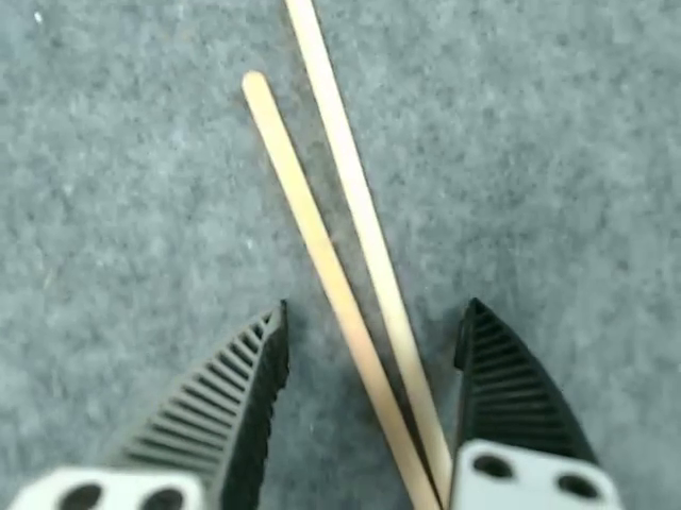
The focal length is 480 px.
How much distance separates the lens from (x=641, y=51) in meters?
0.11

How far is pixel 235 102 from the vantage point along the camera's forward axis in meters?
0.10

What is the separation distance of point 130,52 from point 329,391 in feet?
0.28

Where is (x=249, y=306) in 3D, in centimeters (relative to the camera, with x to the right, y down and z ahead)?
(-1.8, 1.3, 10.7)

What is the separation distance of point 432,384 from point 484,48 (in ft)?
0.26

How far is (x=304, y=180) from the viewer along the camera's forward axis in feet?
0.34

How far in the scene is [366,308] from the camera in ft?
0.37

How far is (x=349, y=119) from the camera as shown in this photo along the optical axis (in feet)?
0.35

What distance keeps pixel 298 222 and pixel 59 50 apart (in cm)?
6.0

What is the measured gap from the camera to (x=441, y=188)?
109 millimetres

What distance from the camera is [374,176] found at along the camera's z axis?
0.353ft

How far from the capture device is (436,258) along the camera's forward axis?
4.37 inches

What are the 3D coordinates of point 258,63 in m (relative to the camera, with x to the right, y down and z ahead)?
(-0.015, -0.039, 0.103)

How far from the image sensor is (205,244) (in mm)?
105

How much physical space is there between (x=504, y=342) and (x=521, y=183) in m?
0.04

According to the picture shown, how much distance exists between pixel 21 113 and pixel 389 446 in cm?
11.0

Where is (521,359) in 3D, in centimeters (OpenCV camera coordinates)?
(3.9, 2.2, 9.8)

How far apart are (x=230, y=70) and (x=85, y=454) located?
0.09 meters
